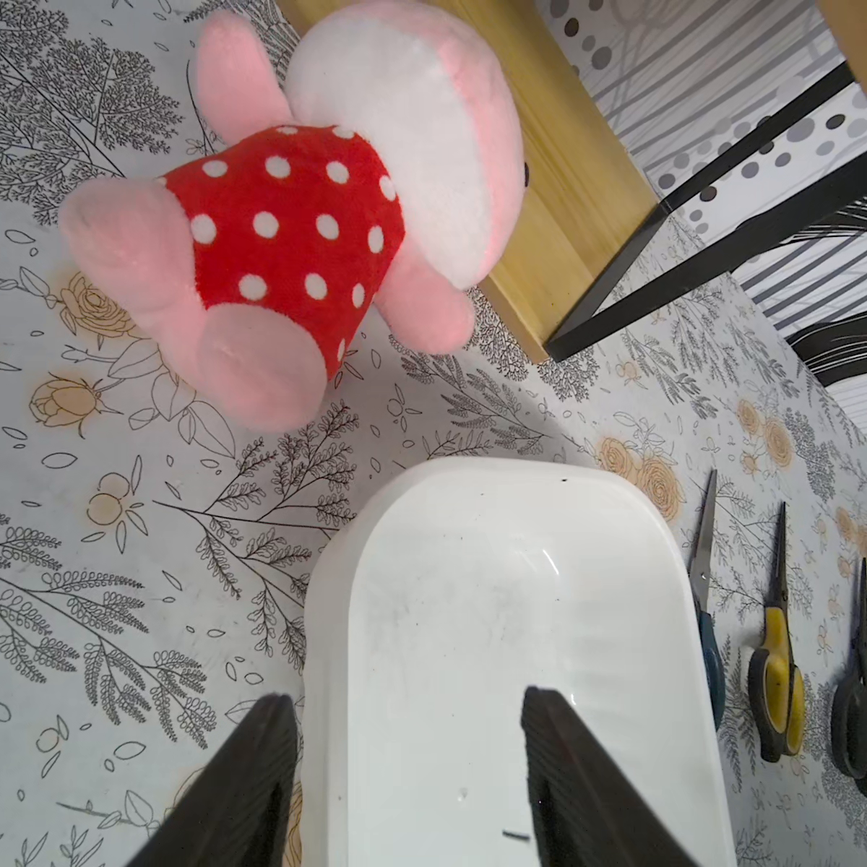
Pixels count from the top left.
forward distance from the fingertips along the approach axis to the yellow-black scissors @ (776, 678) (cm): 15.1
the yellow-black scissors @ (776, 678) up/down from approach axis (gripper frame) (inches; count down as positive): 7.2
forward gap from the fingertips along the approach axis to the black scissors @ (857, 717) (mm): 165
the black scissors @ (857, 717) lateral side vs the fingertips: right
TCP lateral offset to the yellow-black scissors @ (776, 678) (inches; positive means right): 9.4
